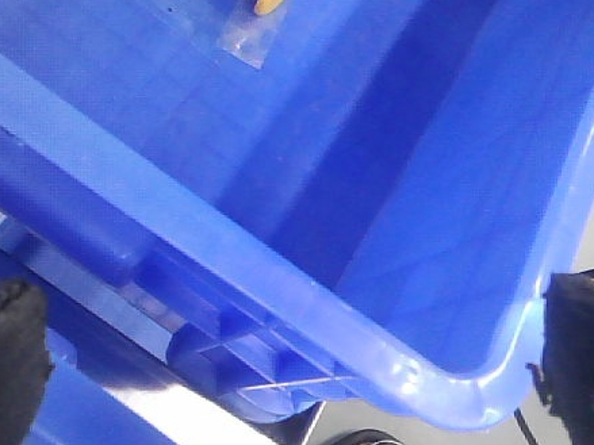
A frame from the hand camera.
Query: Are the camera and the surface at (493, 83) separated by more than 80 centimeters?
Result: no
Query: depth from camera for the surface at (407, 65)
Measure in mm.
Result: 436 millimeters
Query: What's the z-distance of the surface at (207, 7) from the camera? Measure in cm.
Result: 38.9 centimeters
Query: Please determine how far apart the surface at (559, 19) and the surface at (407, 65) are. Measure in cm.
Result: 11.6 centimeters
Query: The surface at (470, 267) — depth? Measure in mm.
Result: 245 millimeters
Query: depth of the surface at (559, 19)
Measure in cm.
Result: 33.8 centimeters
